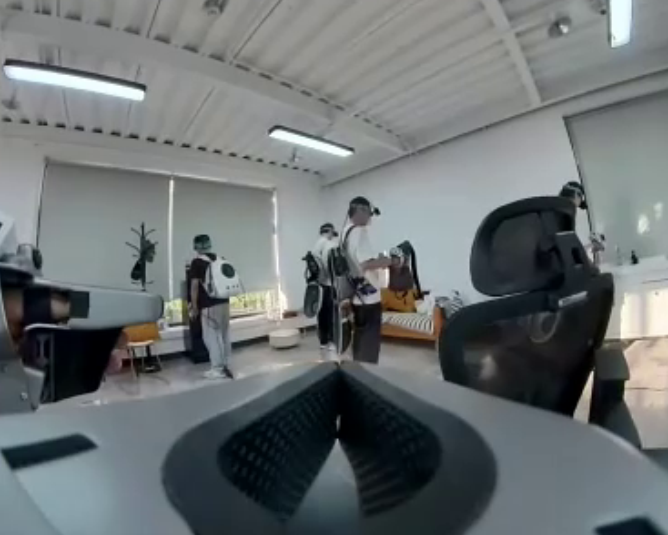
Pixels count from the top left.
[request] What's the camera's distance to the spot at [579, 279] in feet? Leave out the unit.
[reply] 1.4
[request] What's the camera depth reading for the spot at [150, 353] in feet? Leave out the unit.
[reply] 9.6
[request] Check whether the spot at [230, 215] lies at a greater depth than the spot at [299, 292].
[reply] no
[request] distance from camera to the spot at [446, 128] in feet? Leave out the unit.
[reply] 10.5
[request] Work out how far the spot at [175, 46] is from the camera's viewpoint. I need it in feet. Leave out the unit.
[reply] 5.3
